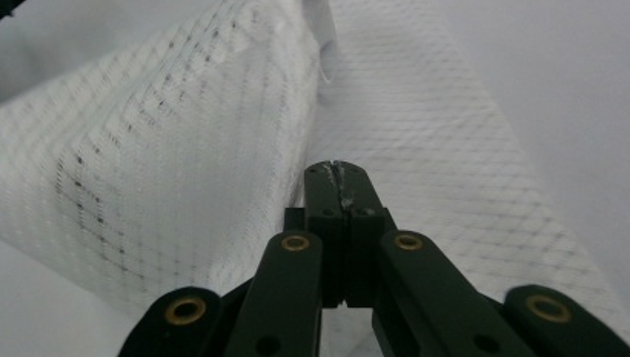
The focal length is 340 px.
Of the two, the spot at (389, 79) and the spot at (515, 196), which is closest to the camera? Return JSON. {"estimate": "spot at (515, 196)"}
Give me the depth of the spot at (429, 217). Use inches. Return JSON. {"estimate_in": 5.6}
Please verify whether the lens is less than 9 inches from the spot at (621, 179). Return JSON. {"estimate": true}
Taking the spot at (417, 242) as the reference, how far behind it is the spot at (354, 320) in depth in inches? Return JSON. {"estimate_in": 1.8}
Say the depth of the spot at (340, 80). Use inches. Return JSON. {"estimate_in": 7.3}
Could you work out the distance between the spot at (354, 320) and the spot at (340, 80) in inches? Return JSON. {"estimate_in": 4.9}
